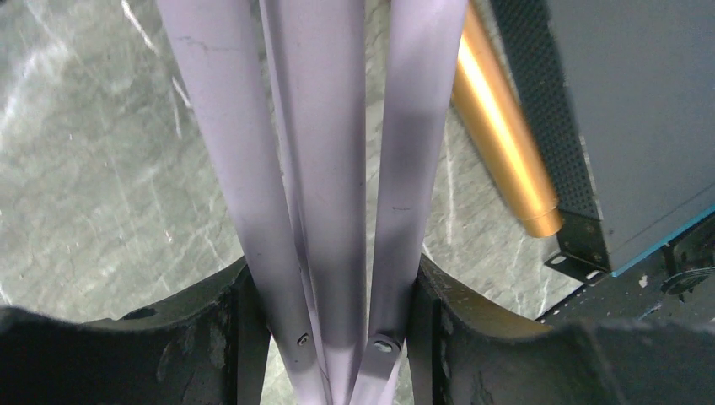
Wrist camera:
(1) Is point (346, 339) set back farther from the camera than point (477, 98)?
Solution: No.
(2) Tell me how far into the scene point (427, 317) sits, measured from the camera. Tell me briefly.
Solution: Roughly 0.095 m.
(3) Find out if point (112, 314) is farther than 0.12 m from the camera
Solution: Yes.
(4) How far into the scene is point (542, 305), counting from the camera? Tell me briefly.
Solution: I'd estimate 0.294 m.
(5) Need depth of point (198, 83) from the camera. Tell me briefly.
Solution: The depth is 0.075 m.
